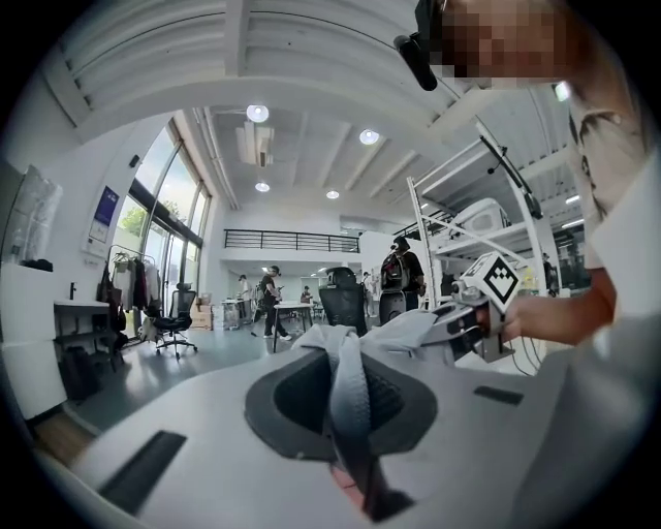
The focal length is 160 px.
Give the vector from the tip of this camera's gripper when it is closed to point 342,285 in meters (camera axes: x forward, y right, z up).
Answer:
(1.182, 0.080, -0.132)

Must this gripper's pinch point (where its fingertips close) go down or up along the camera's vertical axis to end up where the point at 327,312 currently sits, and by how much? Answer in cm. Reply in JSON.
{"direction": "down", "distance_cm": 44.1}

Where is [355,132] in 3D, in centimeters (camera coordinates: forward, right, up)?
(386.4, 72.4, 396.7)

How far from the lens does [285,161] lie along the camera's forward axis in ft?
16.01

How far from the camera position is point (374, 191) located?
6.61 meters

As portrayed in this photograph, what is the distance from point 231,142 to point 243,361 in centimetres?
559.8

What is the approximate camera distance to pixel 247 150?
12.396 feet

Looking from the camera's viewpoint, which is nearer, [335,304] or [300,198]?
[335,304]

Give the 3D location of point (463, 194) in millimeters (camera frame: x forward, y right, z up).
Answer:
(885, 963, 506)

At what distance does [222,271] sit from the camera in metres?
5.56

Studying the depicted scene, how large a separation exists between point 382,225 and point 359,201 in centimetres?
164.3

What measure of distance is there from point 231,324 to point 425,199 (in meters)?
4.99

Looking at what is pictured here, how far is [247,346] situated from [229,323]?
186.0cm

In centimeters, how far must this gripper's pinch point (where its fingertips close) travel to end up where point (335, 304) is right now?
134.7

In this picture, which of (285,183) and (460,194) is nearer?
(460,194)

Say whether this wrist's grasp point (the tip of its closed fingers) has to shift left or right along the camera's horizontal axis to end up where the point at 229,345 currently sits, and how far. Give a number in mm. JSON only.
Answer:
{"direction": "left", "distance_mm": 1899}

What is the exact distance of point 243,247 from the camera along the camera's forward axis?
19.100 feet

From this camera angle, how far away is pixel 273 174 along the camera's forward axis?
5.39 metres

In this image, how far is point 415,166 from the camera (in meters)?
4.90

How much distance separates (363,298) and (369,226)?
671.4cm

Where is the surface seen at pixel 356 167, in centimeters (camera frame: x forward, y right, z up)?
(538.2, 95.7, 367.7)

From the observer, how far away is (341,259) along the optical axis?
6796mm

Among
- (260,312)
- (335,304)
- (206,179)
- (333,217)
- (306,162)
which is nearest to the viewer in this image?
(335,304)

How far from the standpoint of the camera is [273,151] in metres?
4.35

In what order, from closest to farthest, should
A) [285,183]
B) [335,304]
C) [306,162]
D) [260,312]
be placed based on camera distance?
1. [335,304]
2. [260,312]
3. [306,162]
4. [285,183]

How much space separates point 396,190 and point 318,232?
4.08 meters

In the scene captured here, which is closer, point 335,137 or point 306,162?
point 335,137
